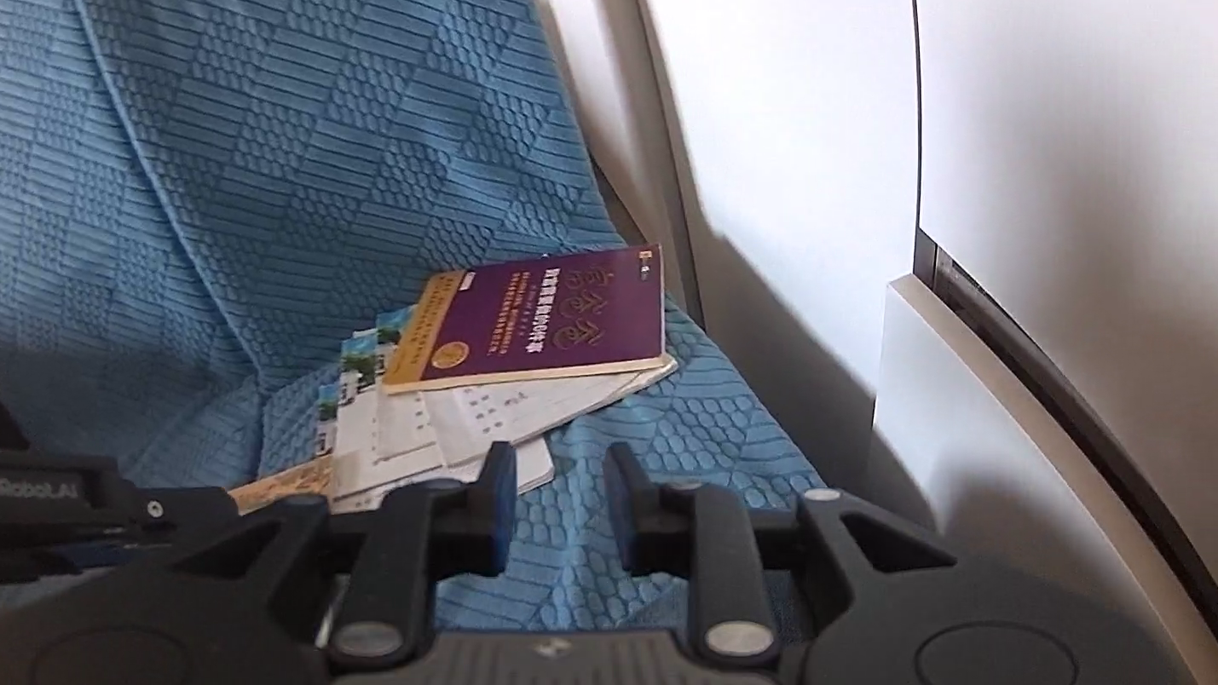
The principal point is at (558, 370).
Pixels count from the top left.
Q: How many meters is the purple book from the camera along each axis? The axes are x right, y down, z forward; give signed x, y, z.
A: (0.029, 0.002, 0.498)
